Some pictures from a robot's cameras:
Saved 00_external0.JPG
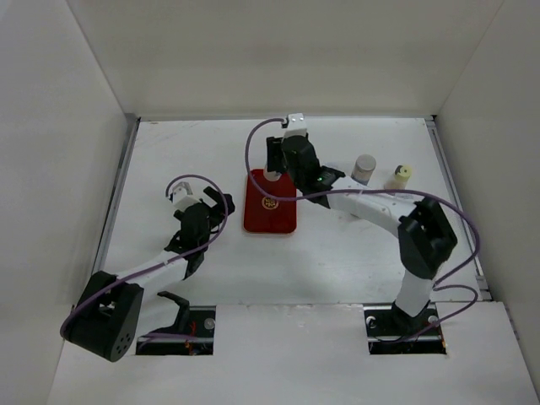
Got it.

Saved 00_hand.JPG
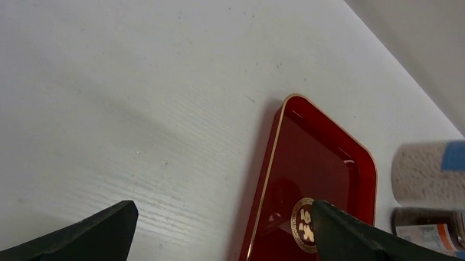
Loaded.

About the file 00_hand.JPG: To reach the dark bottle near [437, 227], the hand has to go right.
